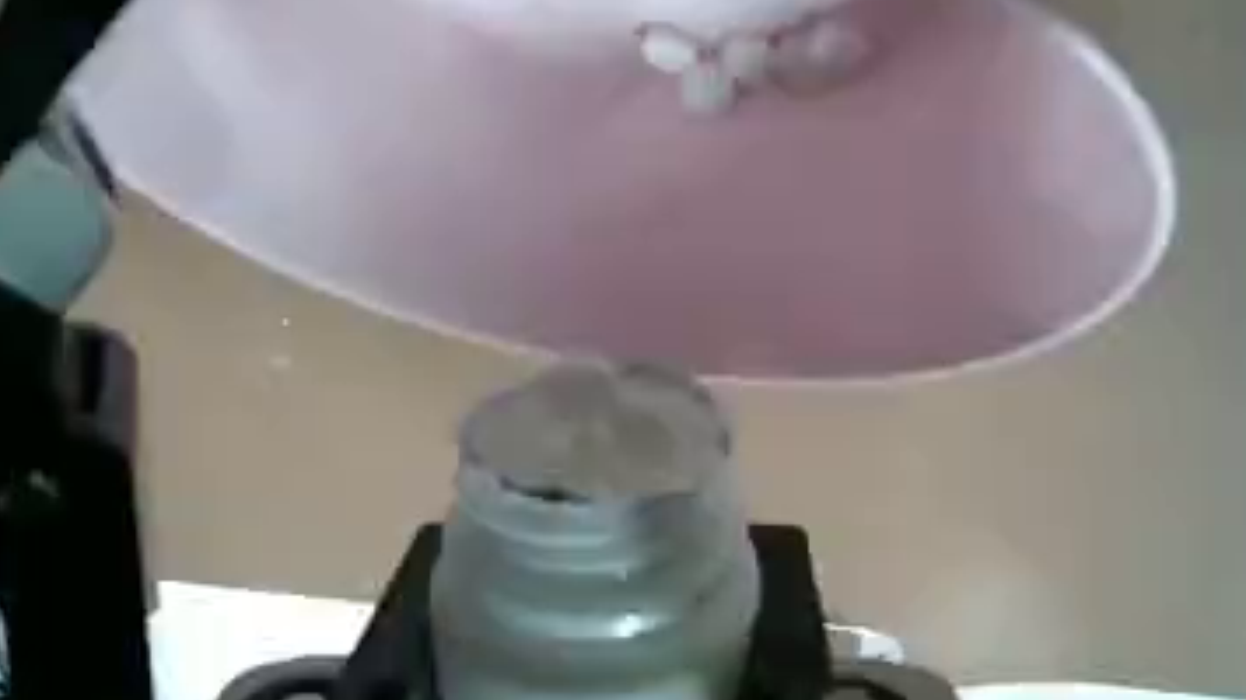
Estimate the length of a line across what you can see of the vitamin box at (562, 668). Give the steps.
Real size ≈ 2.8 cm
Endpoints: (439, 668), (743, 668)
Size in pixels = 743 − 439 = 304 px
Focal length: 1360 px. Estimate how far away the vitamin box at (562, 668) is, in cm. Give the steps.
Depth = focal length × real size / size in pixels = 1360 × 2.8 / 304 = 12.5 cm
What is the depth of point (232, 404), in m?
0.557
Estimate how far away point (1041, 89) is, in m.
0.163
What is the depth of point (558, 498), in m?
0.120
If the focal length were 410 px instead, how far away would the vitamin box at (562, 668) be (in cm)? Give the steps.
Depth = focal length × real size / size in pixels = 410 × 2.8 / 304 = 3.8 cm
